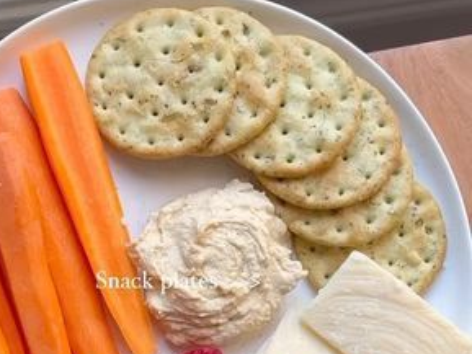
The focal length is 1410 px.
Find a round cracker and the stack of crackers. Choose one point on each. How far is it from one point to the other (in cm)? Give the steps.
Round cracker: at (162, 82), depth: about 50.8 cm
Stack of crackers: at (273, 131), depth: about 50.8 cm
Difference across the image: about 4.4 cm
Depth difference = 50.8 - 50.8 = 0.0 cm
Distance = sqrt(difference across the image^2 + depth difference^2) = sqrt(4.4^2 + 0.0^2) = 4.4 cm
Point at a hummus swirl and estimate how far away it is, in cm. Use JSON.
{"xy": [216, 265], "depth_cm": 50.4}
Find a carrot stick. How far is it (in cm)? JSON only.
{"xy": [87, 185], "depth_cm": 50.7}
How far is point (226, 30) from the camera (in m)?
0.51
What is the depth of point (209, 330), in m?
0.50
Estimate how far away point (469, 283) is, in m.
0.51
